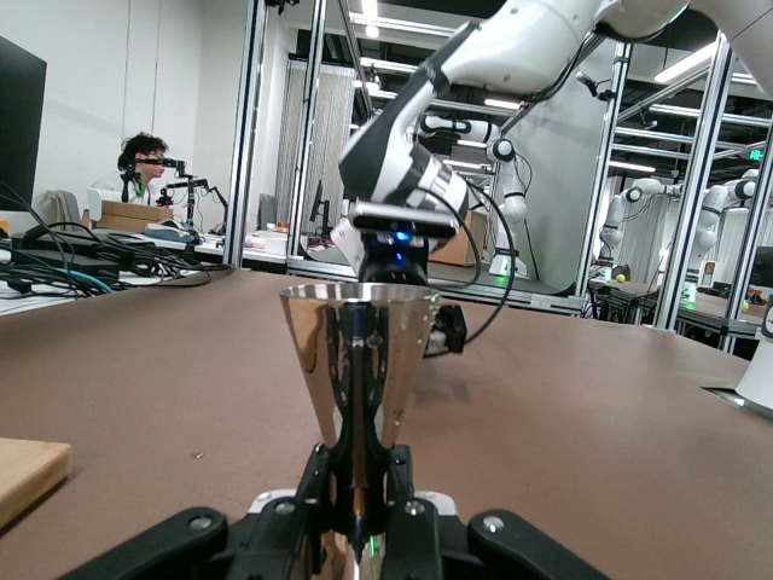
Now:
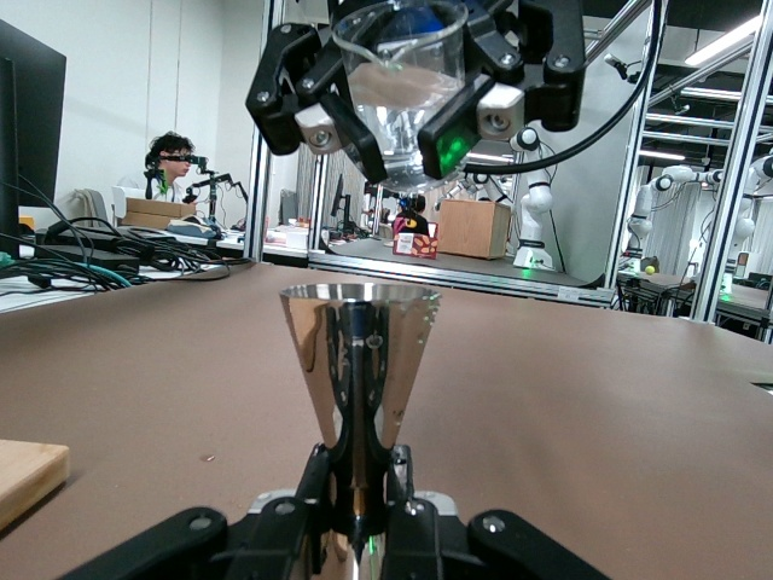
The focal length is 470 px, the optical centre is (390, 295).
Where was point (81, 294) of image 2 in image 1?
[62, 299]
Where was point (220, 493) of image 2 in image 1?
[210, 488]
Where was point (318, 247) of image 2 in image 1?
[297, 252]
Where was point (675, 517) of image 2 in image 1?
[617, 505]
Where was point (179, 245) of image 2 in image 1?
[158, 251]
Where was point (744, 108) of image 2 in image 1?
[702, 124]
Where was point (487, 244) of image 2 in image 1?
[463, 251]
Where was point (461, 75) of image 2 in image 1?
moved
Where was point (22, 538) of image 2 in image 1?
[32, 525]
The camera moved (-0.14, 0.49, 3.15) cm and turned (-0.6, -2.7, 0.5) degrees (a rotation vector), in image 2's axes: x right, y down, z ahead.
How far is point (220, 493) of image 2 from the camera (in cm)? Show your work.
Match in image 1: (210, 488)
Lens distortion: small
Without the rotation = (210, 488) rotated by (0.6, 2.7, -0.5) degrees = (237, 481)
Shift in x = 237 - 220 = 17 px
Pixels from centre = 237 - 390 = -153 px
Depth = (focal length * move right - pixels from centre * move ahead) / shift = (470 * (-0.14) - (-153) * 3.15) / 17 = (-65.8 - (-481.95)) / 17 = 416.15 / 17 = 24.5 cm
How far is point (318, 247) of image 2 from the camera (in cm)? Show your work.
Match in image 1: (297, 252)
Lens distortion: small
Without the rotation = (297, 252) rotated by (0.6, 2.7, -0.5) degrees = (319, 248)
Shift in x = 319 - 318 = 1 px, too small to triangulate
Depth: about 195.7 cm
